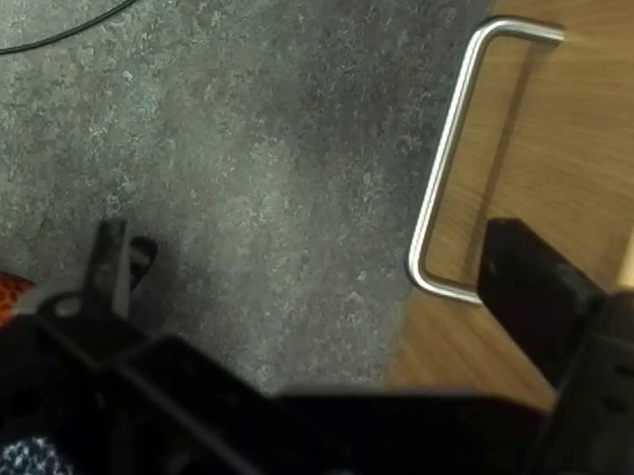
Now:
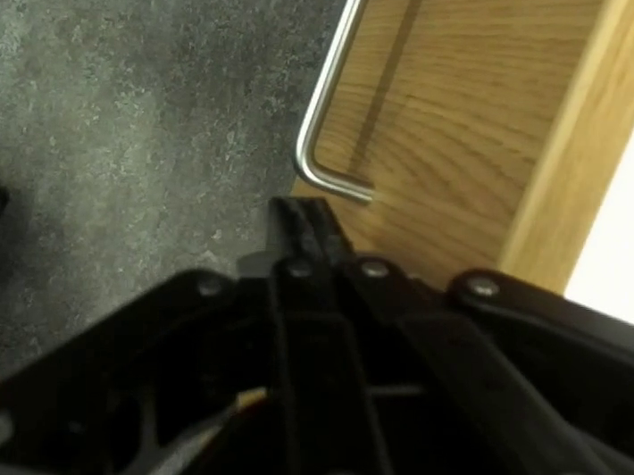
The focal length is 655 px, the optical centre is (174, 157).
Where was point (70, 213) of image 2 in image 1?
[214, 261]
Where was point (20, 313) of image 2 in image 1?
hidden
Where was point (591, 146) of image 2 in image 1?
out of view
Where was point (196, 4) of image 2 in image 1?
[321, 53]
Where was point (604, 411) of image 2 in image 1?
on the gripper
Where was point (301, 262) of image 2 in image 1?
on the gripper
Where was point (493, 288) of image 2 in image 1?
on the gripper
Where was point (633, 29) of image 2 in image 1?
out of view
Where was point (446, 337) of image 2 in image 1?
on the gripper
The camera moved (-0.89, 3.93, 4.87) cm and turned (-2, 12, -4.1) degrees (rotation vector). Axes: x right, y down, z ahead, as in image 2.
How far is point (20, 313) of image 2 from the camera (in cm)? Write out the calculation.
Same point in image 1: hidden, so can't triangulate
Estimated depth ≈ 99.5 cm
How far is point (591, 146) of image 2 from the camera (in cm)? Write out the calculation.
Same point in image 1: out of view, so can't triangulate
Estimated depth ≈ 14.9 cm
